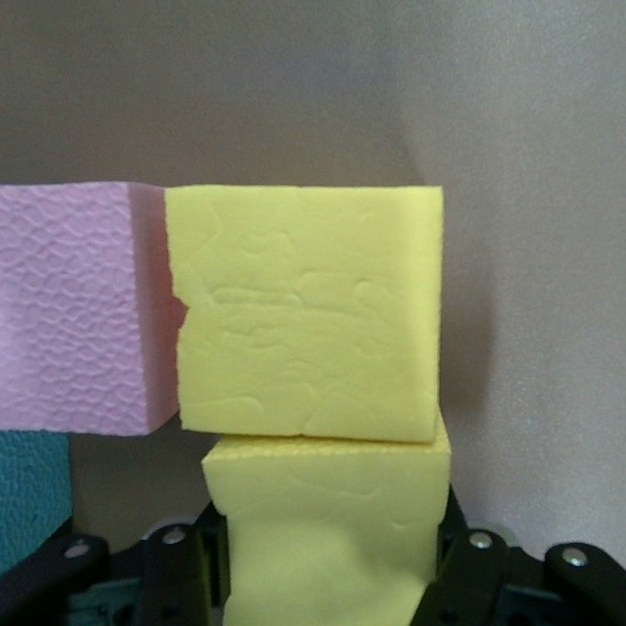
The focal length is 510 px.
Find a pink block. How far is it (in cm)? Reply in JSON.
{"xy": [65, 316], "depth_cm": 11.6}
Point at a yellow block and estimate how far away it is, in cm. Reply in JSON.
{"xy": [309, 286], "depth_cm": 11.4}
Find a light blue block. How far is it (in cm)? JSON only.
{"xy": [11, 476], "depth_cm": 16.0}
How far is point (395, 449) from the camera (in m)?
0.117
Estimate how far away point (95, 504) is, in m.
0.194
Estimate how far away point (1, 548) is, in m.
0.158
